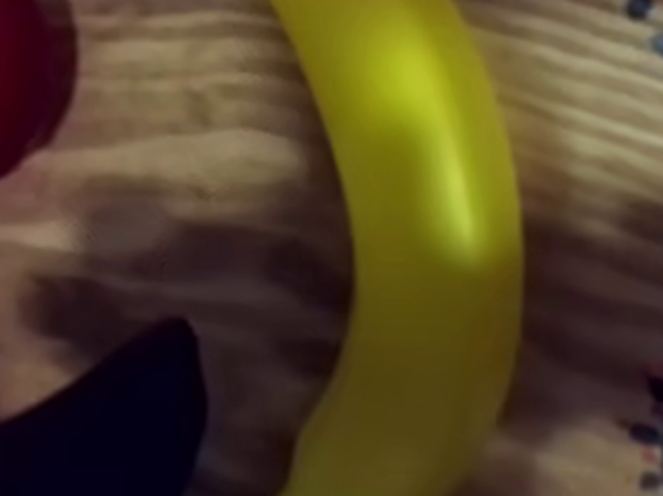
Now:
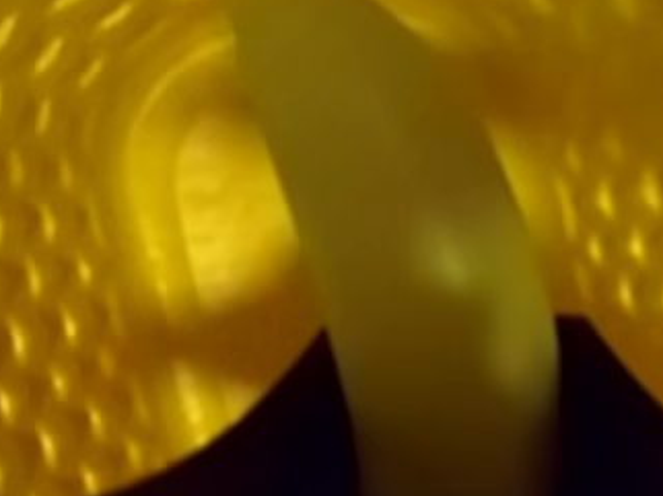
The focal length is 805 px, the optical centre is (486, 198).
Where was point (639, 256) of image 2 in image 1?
out of view
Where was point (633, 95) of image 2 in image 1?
out of view
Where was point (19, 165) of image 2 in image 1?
out of view
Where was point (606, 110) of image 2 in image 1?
out of view
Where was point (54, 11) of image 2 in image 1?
out of view
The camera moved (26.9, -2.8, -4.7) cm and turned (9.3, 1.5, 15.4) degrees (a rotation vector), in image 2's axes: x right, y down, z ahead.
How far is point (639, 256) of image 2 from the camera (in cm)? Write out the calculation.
In image 1: out of view, so can't triangulate
Estimated depth ≈ 20.6 cm
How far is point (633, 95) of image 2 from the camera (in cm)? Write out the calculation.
In image 1: out of view, so can't triangulate
Estimated depth ≈ 19.4 cm
